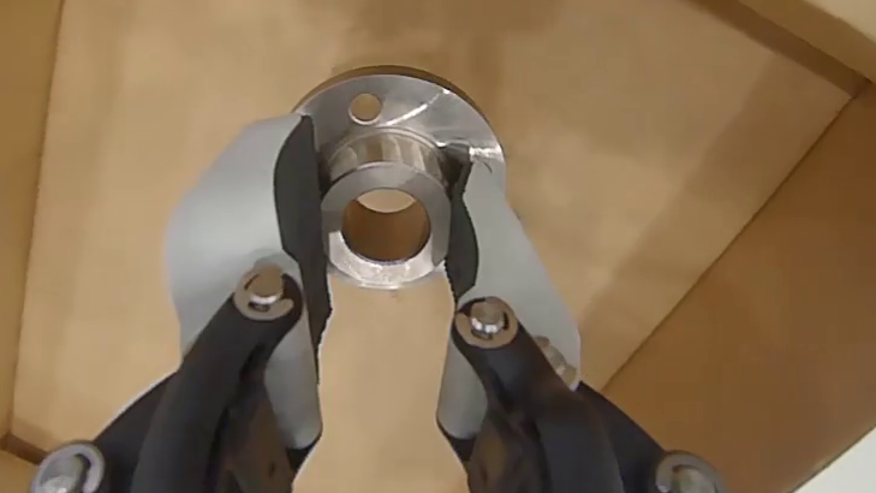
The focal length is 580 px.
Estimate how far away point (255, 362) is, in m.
0.081
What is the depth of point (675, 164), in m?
0.149
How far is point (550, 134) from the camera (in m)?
0.153
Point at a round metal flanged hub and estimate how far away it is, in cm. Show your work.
Location: (392, 132)
Endpoints: (388, 69), (428, 275)
Apparent span = sqrt((428 - 388)**2 + (275 - 69)**2) = 210 px
Real span ~ 4.6 cm
Depth = focal length * real span / apparent span = 580 * 4.6 / 210 = 12.7 cm
